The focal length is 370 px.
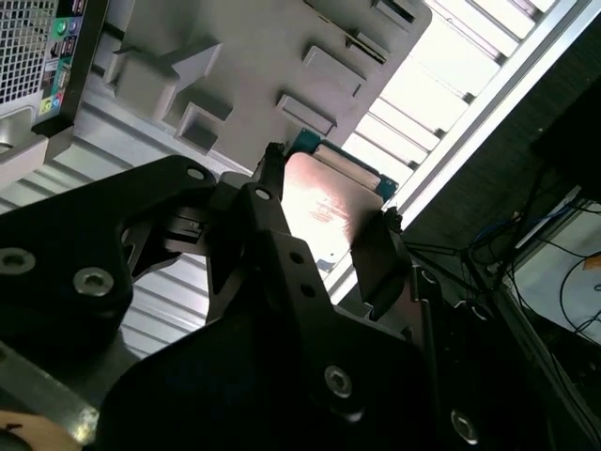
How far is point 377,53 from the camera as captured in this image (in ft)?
0.992

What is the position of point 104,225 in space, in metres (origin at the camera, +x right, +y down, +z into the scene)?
(-0.040, 0.000, 0.076)

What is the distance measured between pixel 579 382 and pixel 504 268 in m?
1.119

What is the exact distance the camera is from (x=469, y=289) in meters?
1.162

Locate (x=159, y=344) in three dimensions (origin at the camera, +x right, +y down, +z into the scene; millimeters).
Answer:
(-203, 175, 538)

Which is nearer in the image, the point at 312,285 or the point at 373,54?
the point at 312,285

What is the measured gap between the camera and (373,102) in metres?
0.344

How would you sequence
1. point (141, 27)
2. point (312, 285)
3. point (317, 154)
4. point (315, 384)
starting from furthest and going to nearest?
point (141, 27) > point (317, 154) > point (312, 285) > point (315, 384)

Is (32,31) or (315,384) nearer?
(315,384)

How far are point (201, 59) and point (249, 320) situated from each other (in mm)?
268

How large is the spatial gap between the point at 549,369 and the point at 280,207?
1268mm

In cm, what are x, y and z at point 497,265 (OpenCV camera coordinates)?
(75.5, 15.9, 140.9)

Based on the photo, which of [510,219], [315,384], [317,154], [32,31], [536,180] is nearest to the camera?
[315,384]

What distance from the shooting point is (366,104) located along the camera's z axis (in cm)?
34.4

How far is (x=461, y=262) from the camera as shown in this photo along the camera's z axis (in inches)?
53.29

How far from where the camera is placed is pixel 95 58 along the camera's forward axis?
33.9 cm

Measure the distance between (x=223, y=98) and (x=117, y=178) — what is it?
0.280 metres

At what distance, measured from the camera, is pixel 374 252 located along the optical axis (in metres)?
0.142

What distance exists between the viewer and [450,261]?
137.3 cm

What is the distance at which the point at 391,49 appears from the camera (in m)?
0.319

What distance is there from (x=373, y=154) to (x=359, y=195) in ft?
0.810

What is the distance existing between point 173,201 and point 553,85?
4.487 feet
